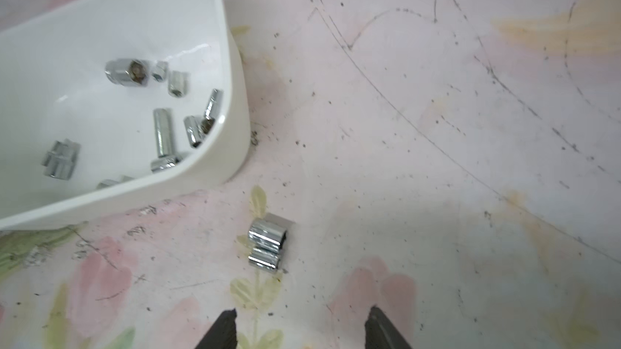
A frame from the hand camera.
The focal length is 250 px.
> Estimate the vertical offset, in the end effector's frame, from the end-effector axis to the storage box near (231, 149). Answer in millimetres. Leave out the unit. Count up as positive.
31
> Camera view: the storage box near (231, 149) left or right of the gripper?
left
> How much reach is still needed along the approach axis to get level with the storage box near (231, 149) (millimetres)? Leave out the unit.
98
